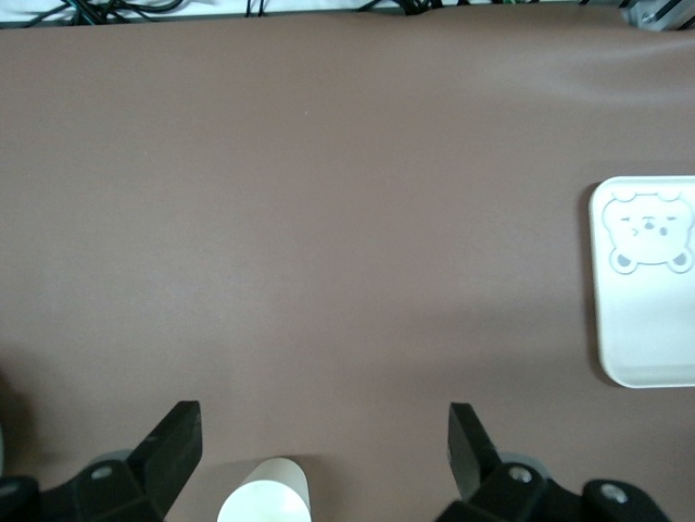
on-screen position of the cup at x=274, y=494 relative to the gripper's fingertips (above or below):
below
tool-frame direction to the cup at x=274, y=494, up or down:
down
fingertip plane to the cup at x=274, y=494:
6.3 in
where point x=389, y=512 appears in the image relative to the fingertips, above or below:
below
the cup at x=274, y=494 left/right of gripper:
left
